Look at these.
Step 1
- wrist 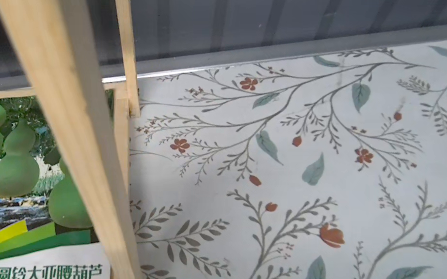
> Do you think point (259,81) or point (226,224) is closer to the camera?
Point (226,224).
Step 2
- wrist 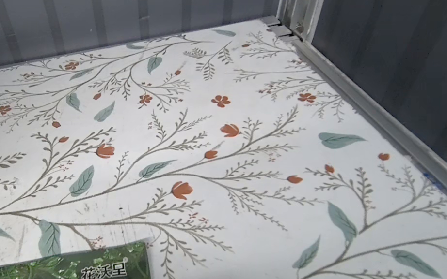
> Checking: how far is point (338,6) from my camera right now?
39.5 cm.
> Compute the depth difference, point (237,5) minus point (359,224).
24.2 cm.
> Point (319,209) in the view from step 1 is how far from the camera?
26.7 cm.
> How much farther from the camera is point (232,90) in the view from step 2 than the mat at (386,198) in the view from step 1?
6.1 cm.
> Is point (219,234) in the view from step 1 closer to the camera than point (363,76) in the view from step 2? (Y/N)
Y.
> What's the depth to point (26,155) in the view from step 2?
24.9 cm.
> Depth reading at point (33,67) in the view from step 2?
34.9 cm.
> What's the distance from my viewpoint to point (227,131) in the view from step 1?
29.9 cm.
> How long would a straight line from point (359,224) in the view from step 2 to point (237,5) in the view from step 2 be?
33.3 cm.
